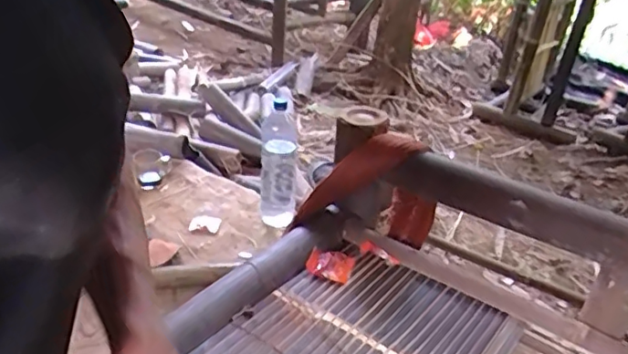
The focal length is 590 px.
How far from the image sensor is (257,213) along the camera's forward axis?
1470 millimetres

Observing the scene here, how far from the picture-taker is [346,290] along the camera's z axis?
739 millimetres

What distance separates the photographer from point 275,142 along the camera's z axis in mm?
1354

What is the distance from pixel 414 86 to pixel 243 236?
175.5cm

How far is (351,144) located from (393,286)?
0.664 ft

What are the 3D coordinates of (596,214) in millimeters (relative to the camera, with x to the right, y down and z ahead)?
(337, 45, 700)

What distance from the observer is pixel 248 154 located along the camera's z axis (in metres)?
1.998

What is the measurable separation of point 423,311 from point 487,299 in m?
0.082

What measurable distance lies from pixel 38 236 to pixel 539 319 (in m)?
0.649

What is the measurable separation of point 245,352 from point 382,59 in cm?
221.1

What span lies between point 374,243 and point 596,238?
0.281m

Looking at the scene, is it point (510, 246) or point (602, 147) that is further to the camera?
point (602, 147)

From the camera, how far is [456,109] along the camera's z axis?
113.19 inches

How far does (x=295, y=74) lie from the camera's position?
9.574 ft

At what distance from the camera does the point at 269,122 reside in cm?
133.2

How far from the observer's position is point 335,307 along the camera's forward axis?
70.8cm

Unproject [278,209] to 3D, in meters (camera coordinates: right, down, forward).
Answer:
(-0.082, 0.076, 1.370)

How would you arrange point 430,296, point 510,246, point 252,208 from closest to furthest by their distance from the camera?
point 430,296
point 252,208
point 510,246

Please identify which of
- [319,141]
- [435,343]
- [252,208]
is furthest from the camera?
[319,141]

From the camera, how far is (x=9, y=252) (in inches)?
7.47

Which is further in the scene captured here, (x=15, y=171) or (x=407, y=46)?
(x=407, y=46)

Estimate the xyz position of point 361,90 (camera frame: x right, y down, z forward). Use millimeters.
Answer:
(218, -400, 2727)

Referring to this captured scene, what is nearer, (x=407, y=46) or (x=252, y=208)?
(x=252, y=208)
